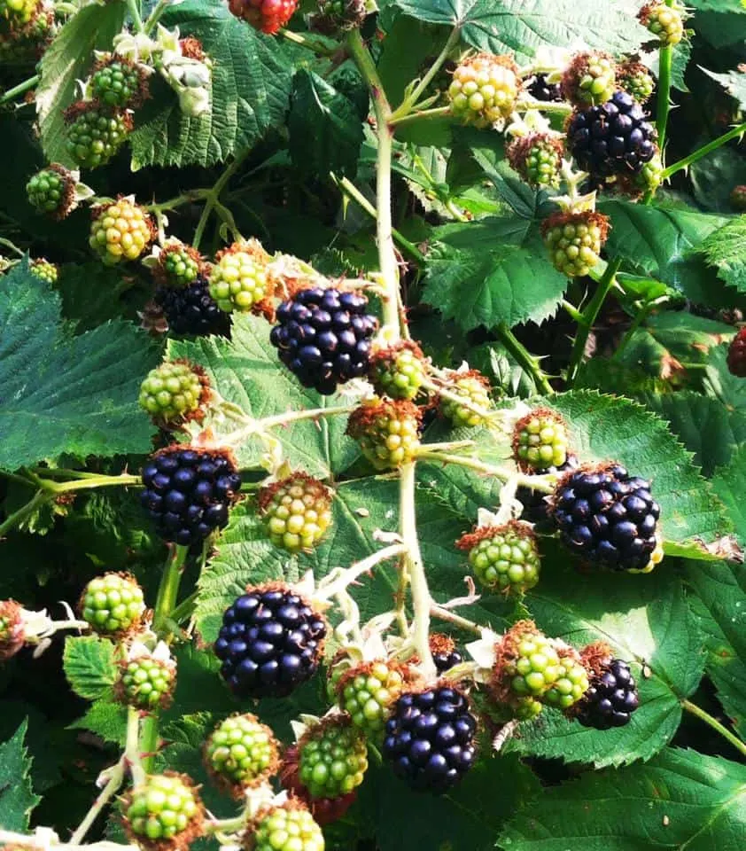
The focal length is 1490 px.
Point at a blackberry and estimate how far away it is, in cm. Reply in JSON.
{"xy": [269, 642], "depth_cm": 24.5}
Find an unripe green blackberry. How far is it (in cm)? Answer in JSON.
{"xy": [503, 557], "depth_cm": 26.1}
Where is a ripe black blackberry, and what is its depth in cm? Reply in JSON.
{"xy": [608, 517], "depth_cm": 26.1}
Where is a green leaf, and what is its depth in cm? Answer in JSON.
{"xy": [271, 397], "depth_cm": 31.4}
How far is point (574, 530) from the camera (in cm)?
26.3
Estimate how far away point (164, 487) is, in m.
0.263
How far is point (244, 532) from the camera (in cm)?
29.2
